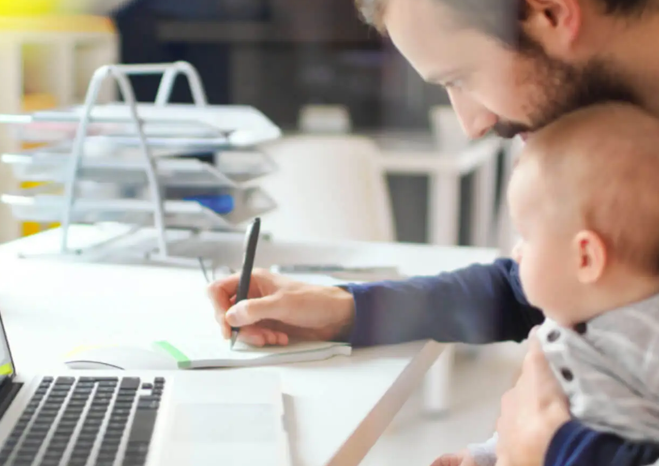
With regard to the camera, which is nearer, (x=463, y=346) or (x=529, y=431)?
(x=529, y=431)

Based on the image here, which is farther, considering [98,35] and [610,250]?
[98,35]

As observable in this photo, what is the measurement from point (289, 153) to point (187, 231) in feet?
0.75

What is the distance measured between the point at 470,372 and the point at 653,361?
342 millimetres

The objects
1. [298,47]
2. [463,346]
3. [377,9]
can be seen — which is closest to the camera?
[377,9]

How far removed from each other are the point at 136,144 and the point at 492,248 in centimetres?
47

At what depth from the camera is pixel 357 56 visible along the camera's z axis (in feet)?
3.04

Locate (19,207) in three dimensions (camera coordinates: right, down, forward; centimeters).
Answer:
(-39, -3, 97)

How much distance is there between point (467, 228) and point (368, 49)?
396 mm

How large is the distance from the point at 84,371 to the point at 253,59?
55 cm

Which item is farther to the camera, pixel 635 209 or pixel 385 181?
pixel 385 181

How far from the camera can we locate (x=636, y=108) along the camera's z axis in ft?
1.61

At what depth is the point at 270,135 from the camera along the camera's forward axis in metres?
0.99

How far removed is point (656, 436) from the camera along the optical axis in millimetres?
452

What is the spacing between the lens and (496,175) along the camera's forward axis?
1.05 meters

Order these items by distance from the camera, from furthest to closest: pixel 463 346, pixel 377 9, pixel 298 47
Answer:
1. pixel 298 47
2. pixel 463 346
3. pixel 377 9

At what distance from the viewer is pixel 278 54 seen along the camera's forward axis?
949 mm

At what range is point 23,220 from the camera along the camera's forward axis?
99 centimetres

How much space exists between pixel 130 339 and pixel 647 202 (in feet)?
1.30

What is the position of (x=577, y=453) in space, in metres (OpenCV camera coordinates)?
(0.14, 0.13, 0.45)

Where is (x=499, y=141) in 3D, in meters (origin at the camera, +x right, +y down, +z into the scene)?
(0.19, -0.10, 0.87)

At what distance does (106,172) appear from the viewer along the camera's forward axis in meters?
0.94

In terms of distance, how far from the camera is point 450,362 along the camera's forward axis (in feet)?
2.52
